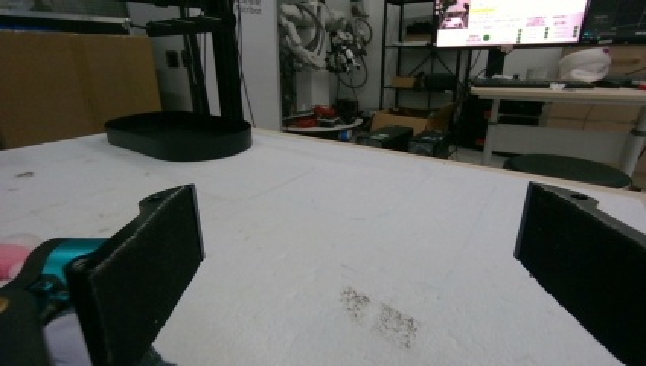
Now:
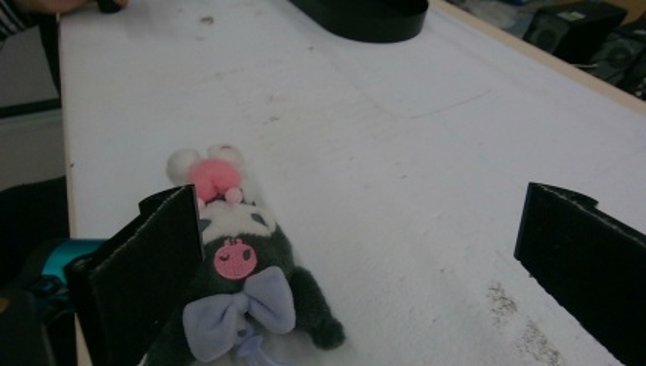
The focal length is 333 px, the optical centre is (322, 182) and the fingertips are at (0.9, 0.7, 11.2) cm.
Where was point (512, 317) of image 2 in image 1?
[367, 308]
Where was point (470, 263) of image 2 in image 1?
[320, 281]
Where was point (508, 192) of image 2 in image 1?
[341, 224]
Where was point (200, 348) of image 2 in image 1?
out of view
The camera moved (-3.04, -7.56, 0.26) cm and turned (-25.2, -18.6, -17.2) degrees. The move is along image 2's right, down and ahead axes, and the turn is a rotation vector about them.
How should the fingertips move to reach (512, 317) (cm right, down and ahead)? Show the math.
Match in image 1: (367, 308)
Lens distortion: small
Corrected for the turn = (367, 308) rotated by (25.2, 18.6, 17.2) degrees = (459, 185)
Disparity in y = 185 - 317 = -132 px
Pixels from centre = 185 - 182 = 3 px
Depth = (focal length × move down - pixels from centre × move ahead) / disparity = (333 × (-7.56) - 3 × 0.26) / (-132) = (-2517.48 - 0.78) / (-132) = -2518.26 / (-132) = 19.1 cm
Right of the camera ≈ 11.0 cm
Down from the camera ≈ 7.9 cm
From the fingertips = (right, down, depth) - fingertips = (11.0, 7.9, 19.1) - (0.9, 0.7, 11.2) = (10.1, 7.2, 7.9) cm
Between the fingers? no
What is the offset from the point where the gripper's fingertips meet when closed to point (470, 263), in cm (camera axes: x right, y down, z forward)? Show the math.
Match in image 1: (320, 281)
Lens distortion: small
Corrected for the turn = (320, 281) rotated by (25.2, 18.6, 17.2) degrees = (422, 145)
Disparity in y = 145 - 263 = -118 px
Pixels from centre = 145 - 182 = -37 px
Depth = (focal length × move down - pixels from centre × move ahead) / disparity = (333 × (-7.56) - (-37) × 0.26) / (-118) = (-2517.48 - (-9.62)) / (-118) = -2507.86 / (-118) = 21.3 cm
Right of the camera = (x - centre x) × depth / focal length = (470 - 322) × 21.3 / 333 = 9.5 cm
Down from the camera = (y - centre y) × depth / focal length = (263 - 182) × 21.3 / 333 = 5.2 cm
From the fingertips = (right, down, depth) - fingertips = (9.5, 5.2, 21.3) - (0.9, 0.7, 11.2) = (8.6, 4.5, 10.1) cm
Between the fingers? no
